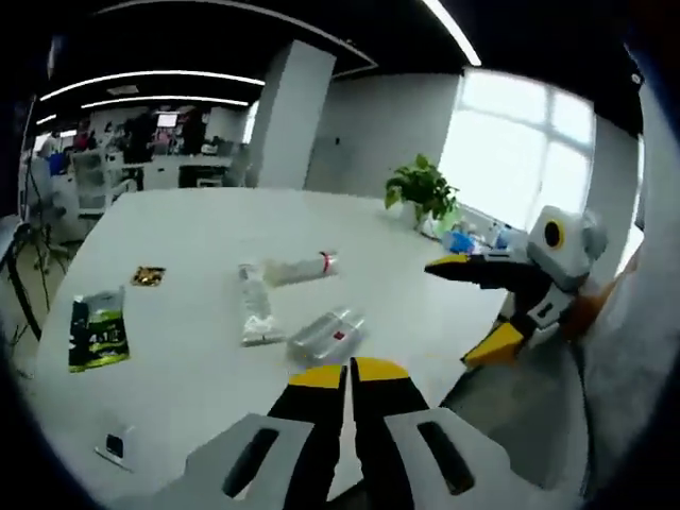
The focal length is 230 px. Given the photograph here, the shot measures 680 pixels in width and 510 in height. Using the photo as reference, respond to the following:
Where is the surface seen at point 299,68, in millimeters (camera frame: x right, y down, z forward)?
(-578, -2407, 2125)

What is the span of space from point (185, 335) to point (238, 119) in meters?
5.61

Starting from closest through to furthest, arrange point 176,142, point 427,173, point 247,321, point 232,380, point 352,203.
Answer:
point 232,380 < point 247,321 < point 427,173 < point 352,203 < point 176,142

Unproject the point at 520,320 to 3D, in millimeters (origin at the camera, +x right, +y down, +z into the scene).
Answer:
(146, 54, 139)

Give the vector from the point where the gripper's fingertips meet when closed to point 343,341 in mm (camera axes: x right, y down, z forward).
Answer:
(2, 59, 147)

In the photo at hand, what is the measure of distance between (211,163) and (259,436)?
8.828ft

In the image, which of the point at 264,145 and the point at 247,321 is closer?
the point at 247,321

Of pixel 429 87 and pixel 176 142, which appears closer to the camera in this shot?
pixel 429 87

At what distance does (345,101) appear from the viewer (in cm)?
304.0

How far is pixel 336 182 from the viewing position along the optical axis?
338.2 cm

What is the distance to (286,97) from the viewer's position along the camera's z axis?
7.472ft

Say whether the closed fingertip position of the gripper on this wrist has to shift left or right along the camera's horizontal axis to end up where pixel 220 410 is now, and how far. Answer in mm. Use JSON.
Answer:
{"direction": "left", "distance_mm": 122}

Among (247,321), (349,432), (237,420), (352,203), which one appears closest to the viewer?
(237,420)

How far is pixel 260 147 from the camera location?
2515mm

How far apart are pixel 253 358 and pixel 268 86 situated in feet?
10.86

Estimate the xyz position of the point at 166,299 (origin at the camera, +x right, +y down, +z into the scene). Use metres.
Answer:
(-0.276, 0.068, 0.266)

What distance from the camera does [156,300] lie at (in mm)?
255

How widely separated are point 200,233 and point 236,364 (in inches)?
15.92

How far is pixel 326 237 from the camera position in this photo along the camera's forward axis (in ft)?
2.22

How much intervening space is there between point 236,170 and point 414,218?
1.70 meters

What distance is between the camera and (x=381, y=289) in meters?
0.47

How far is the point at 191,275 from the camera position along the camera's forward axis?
338 mm

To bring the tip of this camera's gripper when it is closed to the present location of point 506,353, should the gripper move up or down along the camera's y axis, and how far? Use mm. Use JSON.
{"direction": "down", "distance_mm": 24}

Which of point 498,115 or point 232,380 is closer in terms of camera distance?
point 232,380

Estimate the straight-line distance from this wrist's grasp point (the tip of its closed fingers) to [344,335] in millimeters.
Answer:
167

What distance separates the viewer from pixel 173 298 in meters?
0.28

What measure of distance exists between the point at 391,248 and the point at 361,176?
2.56 m
